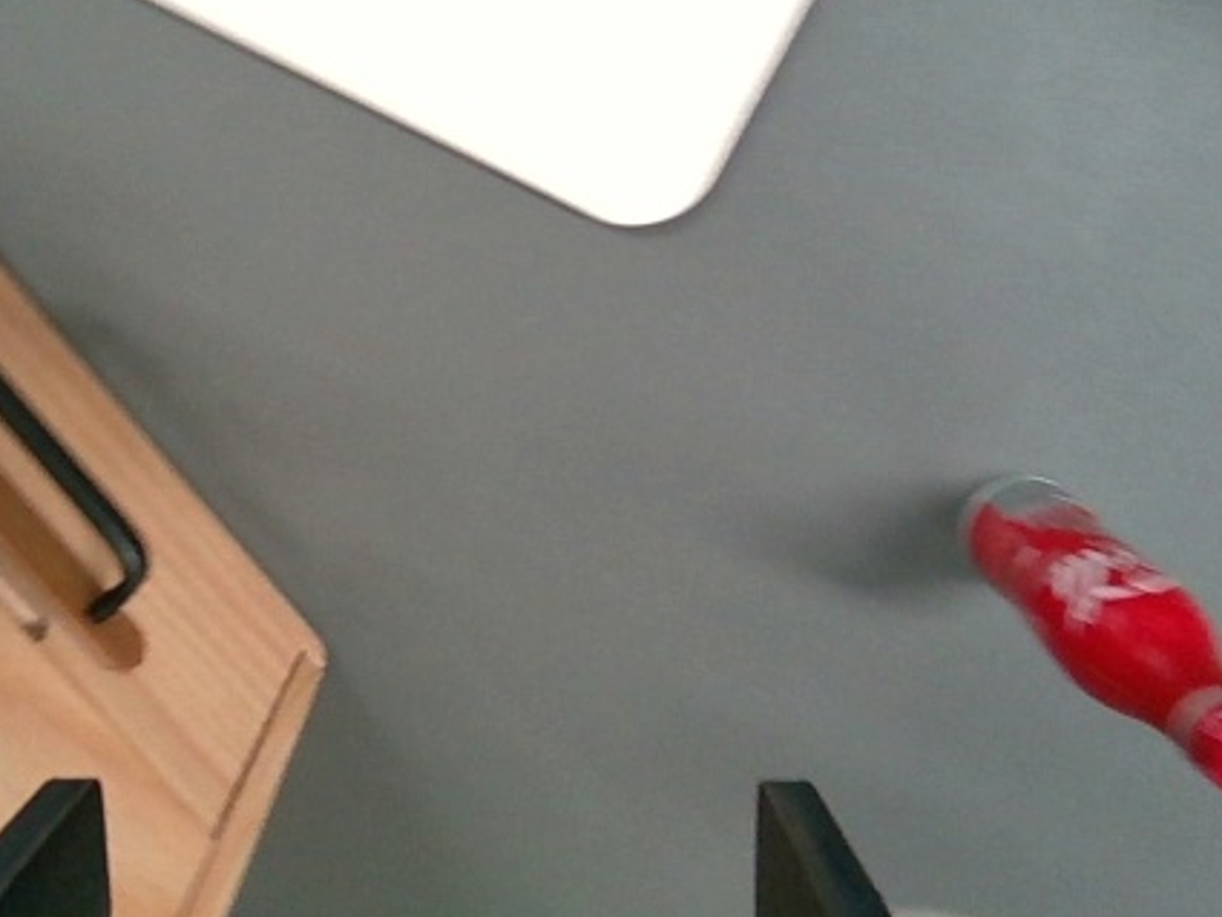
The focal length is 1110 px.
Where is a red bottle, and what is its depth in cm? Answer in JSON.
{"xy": [1111, 616], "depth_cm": 39.9}
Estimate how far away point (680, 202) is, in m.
0.477
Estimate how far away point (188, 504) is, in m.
0.521
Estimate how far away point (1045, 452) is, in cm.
50.5
